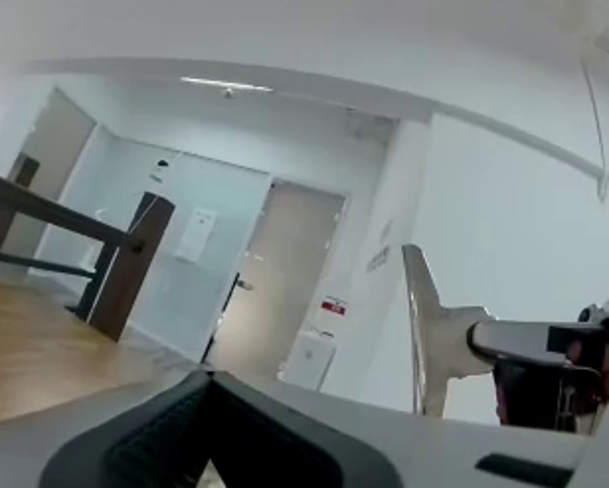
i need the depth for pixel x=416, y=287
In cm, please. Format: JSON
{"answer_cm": 29.9}
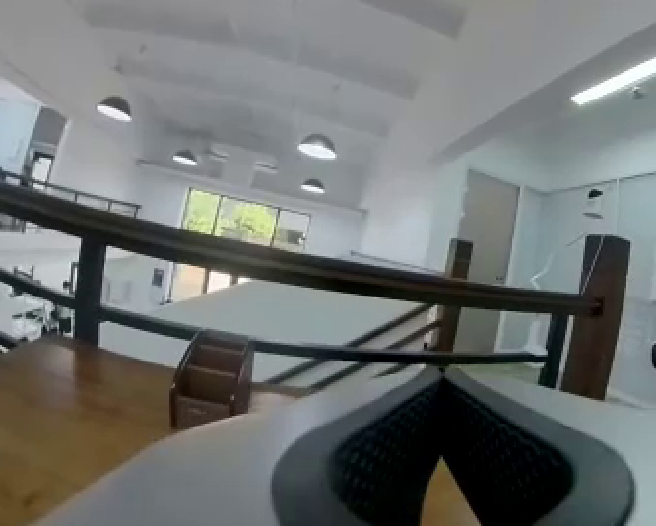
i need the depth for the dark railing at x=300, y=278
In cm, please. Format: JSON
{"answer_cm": 73.3}
